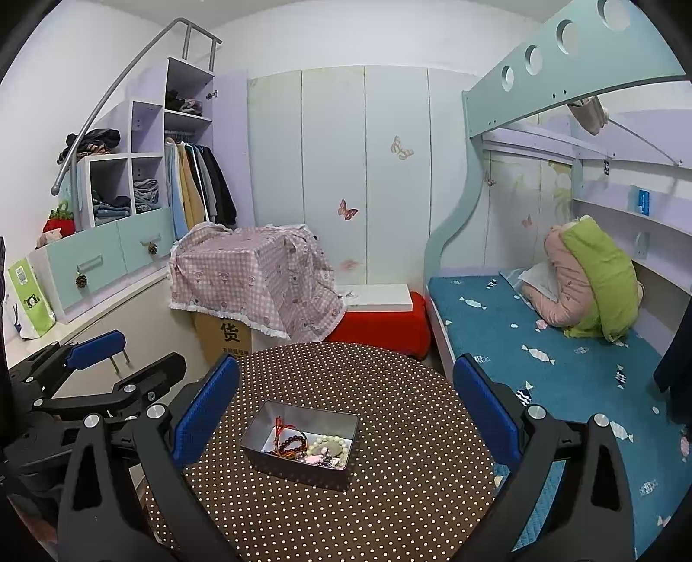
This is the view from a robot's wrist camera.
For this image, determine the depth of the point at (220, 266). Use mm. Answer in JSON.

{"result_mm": 1054}

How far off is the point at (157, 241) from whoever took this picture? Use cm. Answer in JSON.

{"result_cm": 104.3}

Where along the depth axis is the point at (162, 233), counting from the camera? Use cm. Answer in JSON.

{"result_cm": 107.2}

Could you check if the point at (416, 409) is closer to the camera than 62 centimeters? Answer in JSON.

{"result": true}

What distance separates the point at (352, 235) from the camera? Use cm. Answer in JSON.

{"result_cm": 169.1}

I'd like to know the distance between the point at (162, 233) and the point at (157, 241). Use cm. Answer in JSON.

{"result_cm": 5.2}

